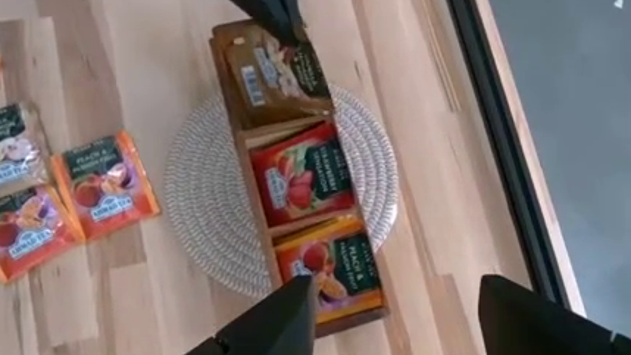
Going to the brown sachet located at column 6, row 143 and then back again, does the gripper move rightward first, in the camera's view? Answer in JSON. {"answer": "no"}
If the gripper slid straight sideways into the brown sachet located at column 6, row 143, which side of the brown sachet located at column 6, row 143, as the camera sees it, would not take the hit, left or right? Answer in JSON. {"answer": "left"}
